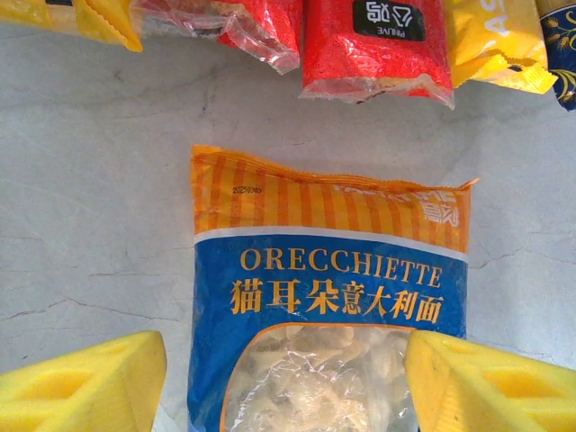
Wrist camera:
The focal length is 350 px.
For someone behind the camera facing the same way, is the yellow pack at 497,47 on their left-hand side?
no
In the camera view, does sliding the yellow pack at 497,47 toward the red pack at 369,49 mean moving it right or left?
left
